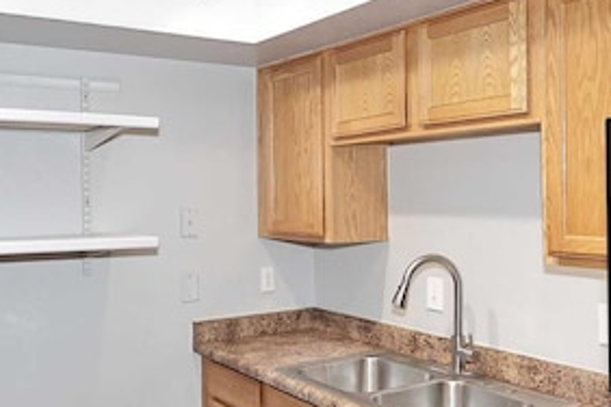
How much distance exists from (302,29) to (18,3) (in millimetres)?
964

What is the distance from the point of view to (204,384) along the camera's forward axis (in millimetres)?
2995

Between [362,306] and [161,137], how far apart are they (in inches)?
43.4

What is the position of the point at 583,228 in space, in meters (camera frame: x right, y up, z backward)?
(0.70, -0.06, -1.93)

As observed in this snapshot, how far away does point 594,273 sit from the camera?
7.27 ft

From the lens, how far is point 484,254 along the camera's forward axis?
255 centimetres

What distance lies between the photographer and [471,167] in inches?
102

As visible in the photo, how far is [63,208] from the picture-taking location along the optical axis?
2.66 m

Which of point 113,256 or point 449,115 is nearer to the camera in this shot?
point 449,115

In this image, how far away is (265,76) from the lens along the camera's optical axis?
3126 millimetres

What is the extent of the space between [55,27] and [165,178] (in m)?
0.79

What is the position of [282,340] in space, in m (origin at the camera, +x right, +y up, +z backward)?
(-0.10, -0.58, -3.04)

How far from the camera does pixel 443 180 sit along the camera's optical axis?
8.88 feet

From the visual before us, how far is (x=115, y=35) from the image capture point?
2509 millimetres

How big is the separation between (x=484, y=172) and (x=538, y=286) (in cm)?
43

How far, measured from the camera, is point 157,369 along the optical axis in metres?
2.90

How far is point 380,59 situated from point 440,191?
543mm

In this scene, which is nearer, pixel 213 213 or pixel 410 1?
pixel 410 1

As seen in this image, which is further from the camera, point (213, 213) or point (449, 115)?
point (213, 213)

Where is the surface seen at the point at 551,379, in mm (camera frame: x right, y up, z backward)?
(746, -542, -2314)

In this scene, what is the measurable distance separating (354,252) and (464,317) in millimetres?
644
